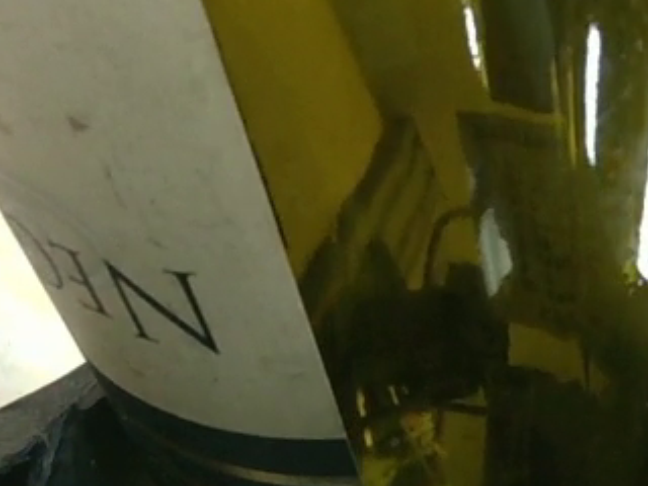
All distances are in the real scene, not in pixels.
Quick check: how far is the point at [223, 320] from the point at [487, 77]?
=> 3.0 centimeters
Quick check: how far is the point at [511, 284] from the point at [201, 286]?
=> 2.6 centimeters
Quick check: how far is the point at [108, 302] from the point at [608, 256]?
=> 4.4 centimeters
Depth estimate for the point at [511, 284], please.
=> 7.6 centimeters
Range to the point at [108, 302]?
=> 7.9 centimeters
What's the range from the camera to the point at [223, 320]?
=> 7.6 centimeters
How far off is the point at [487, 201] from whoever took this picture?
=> 7.1 centimeters
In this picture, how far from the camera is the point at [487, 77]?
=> 6.4 centimeters
